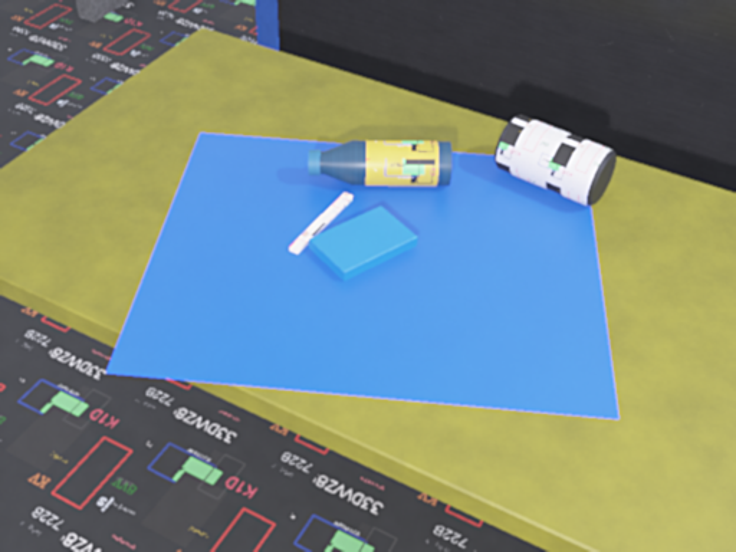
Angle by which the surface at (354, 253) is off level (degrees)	0
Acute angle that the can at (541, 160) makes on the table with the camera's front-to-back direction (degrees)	56
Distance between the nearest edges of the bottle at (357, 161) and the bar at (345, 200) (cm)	1
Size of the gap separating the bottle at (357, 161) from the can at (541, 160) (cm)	5
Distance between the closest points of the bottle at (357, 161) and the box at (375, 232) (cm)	4
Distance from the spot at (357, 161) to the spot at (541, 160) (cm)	20
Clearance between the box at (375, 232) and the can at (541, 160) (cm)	15
